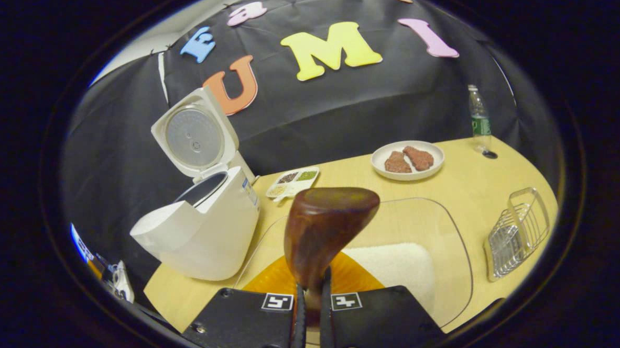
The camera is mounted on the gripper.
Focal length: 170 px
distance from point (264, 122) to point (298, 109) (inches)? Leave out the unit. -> 6.4
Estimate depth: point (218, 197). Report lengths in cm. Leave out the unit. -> 25.1
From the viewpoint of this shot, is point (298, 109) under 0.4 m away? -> No.
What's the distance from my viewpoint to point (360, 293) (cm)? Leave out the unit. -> 6.3
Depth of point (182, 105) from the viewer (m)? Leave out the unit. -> 0.283
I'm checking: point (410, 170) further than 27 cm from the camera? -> Yes.
